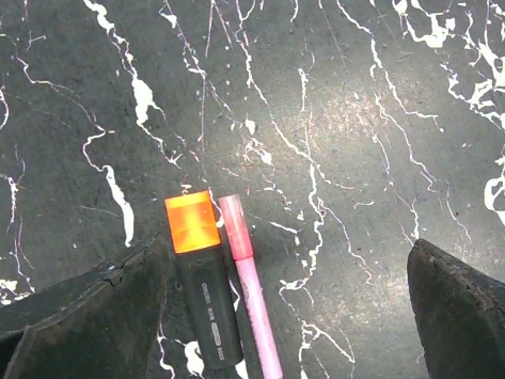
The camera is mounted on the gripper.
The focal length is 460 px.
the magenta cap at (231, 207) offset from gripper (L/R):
35 mm to the left
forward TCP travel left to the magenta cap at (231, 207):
87 mm
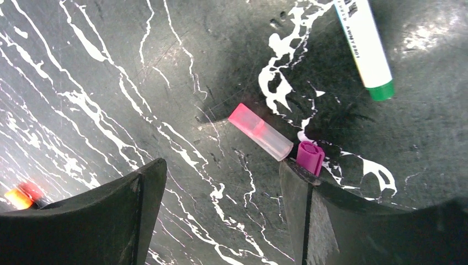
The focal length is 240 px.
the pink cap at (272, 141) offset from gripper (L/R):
29 mm to the right
